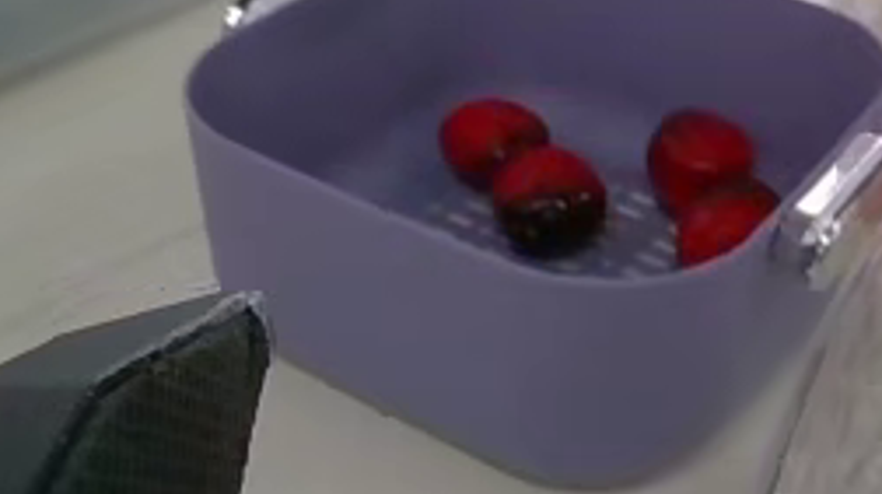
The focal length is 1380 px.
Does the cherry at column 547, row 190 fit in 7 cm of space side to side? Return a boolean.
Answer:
true
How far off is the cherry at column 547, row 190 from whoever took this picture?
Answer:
36.0 cm
